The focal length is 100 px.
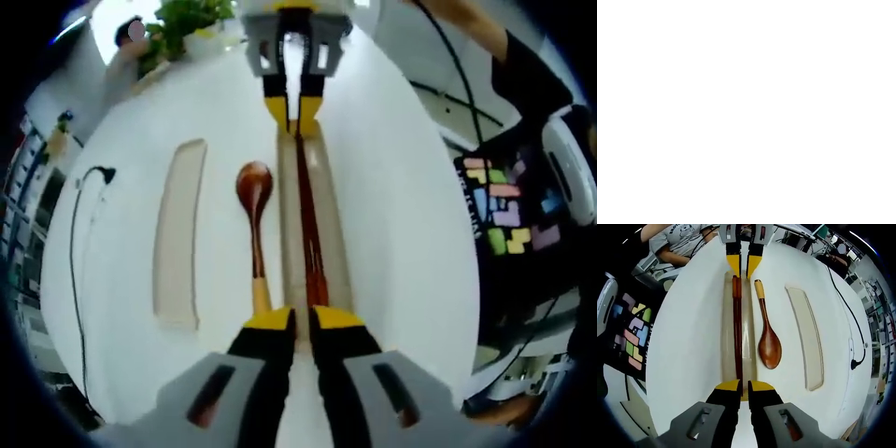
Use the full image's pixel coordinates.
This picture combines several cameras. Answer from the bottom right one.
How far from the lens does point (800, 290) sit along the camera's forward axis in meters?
0.205

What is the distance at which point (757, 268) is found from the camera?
211 millimetres

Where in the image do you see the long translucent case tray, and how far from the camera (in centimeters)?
[725, 340], 15.7 centimeters

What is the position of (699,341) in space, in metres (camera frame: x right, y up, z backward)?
(-0.078, -0.010, -0.154)

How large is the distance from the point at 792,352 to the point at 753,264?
16.8cm

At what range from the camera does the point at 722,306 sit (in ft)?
0.568

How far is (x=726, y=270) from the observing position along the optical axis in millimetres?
200

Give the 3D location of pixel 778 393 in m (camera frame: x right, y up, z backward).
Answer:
(0.059, -0.103, -0.143)

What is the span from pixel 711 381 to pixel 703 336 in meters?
0.078

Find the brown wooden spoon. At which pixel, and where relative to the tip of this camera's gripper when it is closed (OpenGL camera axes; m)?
(767, 343), offset (0.025, 0.042, -0.029)

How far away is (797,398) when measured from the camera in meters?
0.142

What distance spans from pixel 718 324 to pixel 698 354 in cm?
6.2

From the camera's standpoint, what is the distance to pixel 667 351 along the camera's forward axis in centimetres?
14.3

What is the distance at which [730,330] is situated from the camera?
0.162 m

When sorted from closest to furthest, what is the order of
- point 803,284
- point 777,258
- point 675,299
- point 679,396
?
point 679,396, point 675,299, point 803,284, point 777,258

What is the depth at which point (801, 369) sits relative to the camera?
0.514 ft

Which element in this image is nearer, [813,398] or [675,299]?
[813,398]

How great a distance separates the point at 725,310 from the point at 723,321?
0.022 metres

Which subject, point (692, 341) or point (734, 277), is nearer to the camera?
point (692, 341)
